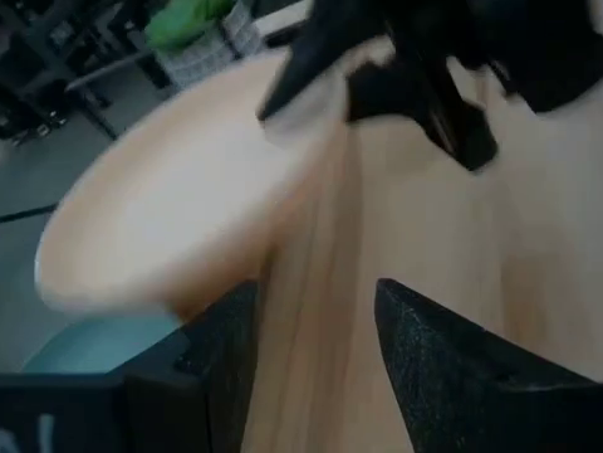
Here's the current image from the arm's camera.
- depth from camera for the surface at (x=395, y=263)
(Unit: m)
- 0.339 m
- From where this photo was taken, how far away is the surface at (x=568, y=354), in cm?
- 25.2 cm
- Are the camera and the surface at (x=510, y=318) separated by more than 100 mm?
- yes
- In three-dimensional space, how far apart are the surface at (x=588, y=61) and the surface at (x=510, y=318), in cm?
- 17.8 cm
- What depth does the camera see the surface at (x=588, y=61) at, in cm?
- 15.5 cm
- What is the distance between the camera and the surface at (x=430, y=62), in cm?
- 20.2 cm
